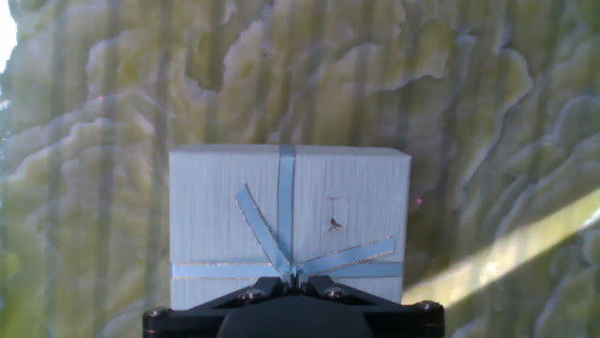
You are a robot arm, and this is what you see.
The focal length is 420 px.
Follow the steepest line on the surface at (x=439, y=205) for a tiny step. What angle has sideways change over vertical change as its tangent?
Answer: 90°
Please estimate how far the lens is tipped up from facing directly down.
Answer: 8°
